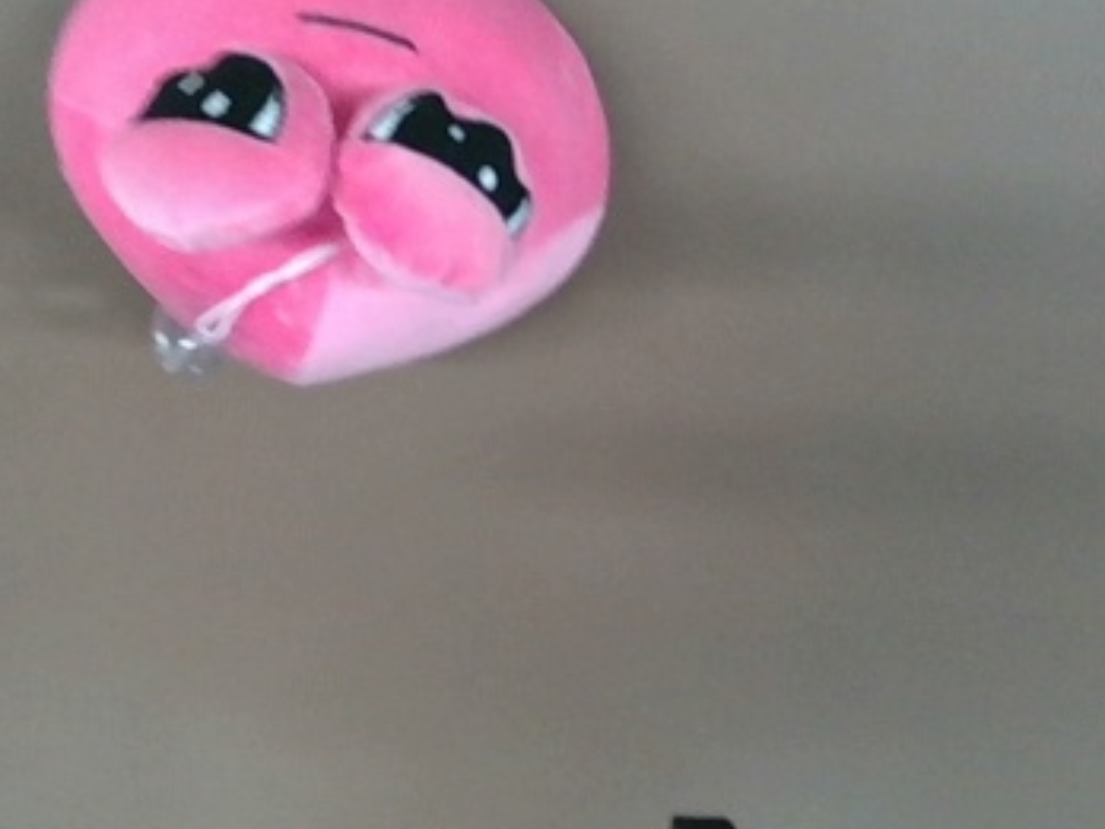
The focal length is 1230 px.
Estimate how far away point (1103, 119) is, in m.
0.486
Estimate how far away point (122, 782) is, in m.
0.599
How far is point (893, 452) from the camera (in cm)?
53.8
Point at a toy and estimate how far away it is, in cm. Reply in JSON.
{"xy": [325, 125], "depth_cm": 32.2}
